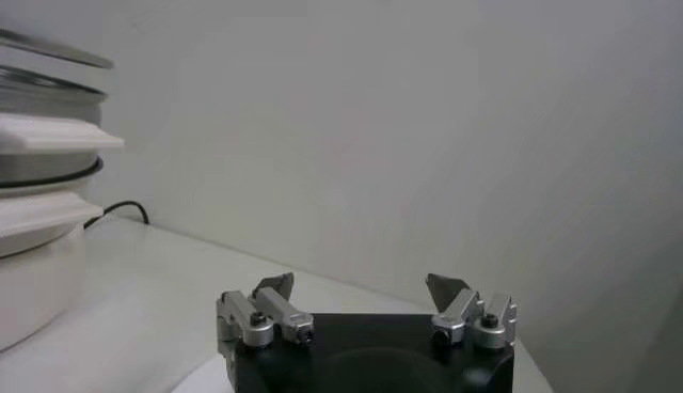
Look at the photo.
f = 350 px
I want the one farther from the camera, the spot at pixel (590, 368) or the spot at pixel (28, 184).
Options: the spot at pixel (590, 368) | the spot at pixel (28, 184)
the spot at pixel (590, 368)
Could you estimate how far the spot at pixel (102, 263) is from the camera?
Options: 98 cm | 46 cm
46 cm
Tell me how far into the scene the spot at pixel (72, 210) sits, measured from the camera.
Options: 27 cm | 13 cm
27 cm
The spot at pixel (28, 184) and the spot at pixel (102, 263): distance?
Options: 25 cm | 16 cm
25 cm
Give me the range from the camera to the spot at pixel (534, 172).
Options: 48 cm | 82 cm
48 cm
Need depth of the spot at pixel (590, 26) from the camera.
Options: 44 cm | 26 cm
44 cm
